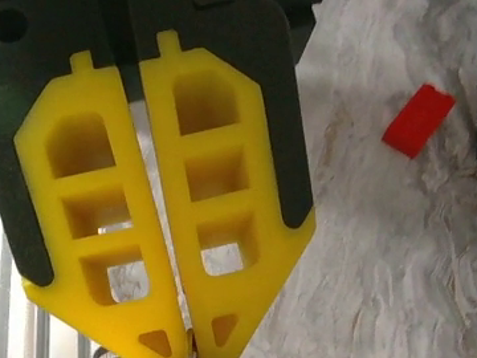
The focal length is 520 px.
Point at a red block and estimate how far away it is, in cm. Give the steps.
Location: (427, 109)
Opposite edges: (396, 149), (440, 91)
Apparent size = √((440 - 396)² + (149 - 91)²) = 73 px
Real size ≈ 6.5 cm
Depth = focal length × real size / apparent size = 520 × 6.5 / 73 = 46.3 cm
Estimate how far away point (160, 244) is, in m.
0.090
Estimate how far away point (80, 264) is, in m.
0.089
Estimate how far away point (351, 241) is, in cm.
40.5
